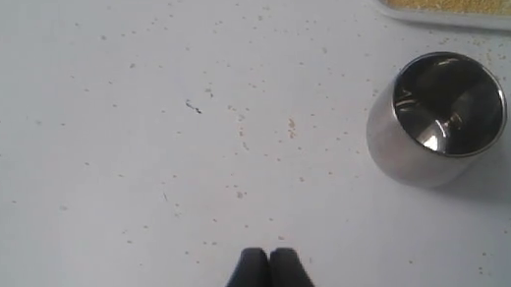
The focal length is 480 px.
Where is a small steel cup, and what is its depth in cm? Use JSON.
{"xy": [437, 117], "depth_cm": 34.2}
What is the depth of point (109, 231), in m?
0.325
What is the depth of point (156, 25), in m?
0.377
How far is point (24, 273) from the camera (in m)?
0.314
